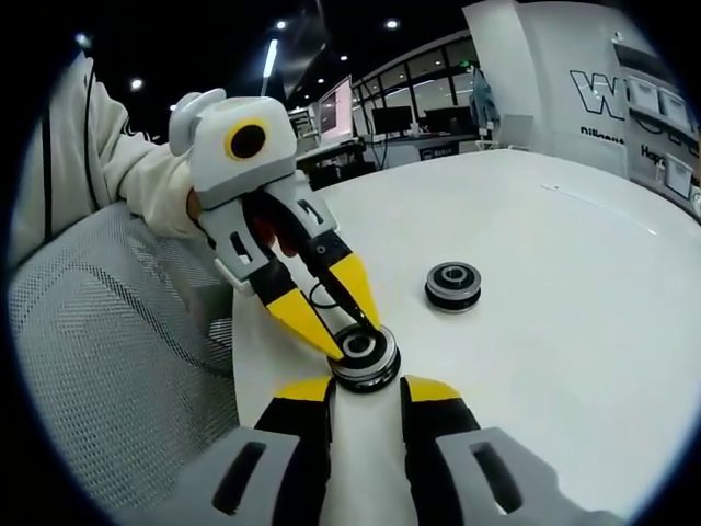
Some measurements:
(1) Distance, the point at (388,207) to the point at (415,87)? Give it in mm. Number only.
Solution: 4379
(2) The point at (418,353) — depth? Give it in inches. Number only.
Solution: 5.3
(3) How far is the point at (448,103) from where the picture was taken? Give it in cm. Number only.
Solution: 287.7
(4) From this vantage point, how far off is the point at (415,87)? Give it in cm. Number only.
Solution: 318.9
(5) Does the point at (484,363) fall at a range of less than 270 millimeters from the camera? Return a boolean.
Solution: true
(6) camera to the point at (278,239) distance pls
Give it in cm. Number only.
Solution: 17.3
